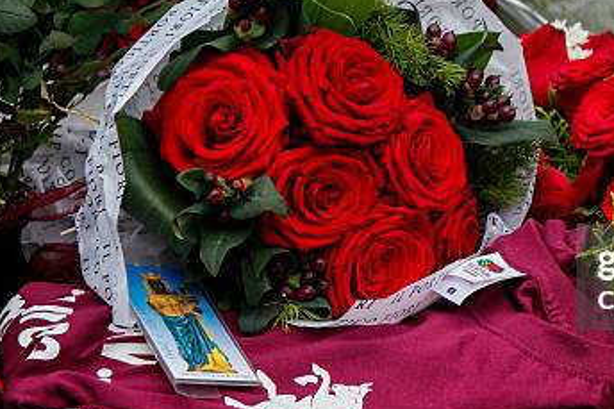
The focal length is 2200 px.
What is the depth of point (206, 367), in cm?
104.2
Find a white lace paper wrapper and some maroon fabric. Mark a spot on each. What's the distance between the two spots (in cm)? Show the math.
White lace paper wrapper: pixel (141, 93), depth ≈ 110.9 cm
Maroon fabric: pixel (340, 361), depth ≈ 107.1 cm
Offset across the image ≈ 16.7 cm
Depth offset = 110.9 - 107.1 = 3.8 cm
Distance = sqrt(offset across the image^2 + depth offset^2) = sqrt(16.7^2 + 3.8^2) = 17.1 cm
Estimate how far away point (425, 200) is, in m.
1.11
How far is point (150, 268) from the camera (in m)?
1.11
